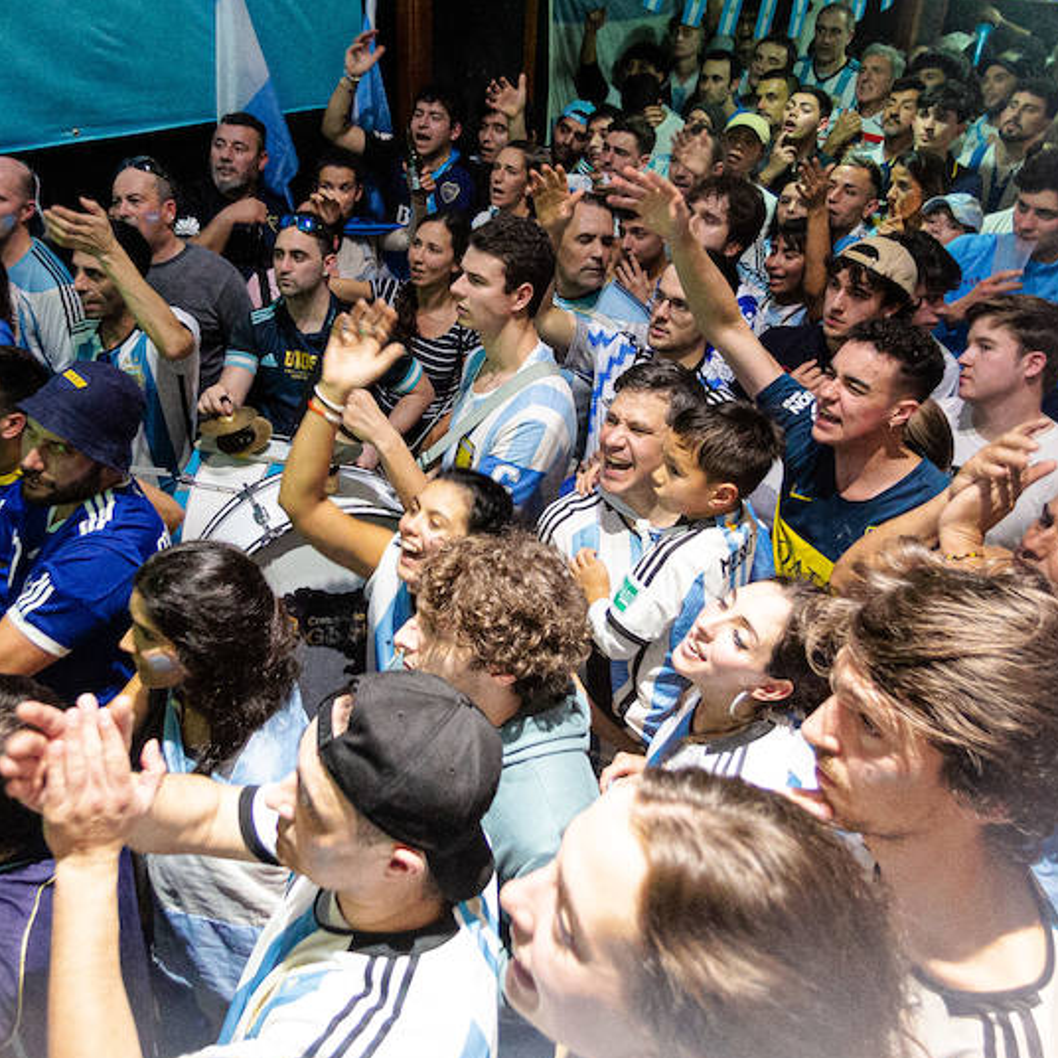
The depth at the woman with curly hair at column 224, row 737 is 1.68 meters.
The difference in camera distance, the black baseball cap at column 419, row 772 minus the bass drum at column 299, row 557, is -1.41 meters.
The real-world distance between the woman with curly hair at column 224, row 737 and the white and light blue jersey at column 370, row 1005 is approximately 0.60 meters.
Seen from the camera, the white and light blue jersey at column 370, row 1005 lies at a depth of 1.15 meters.
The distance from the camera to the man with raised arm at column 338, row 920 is 1.23 meters.
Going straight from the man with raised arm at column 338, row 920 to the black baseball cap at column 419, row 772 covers 0.22 meters.
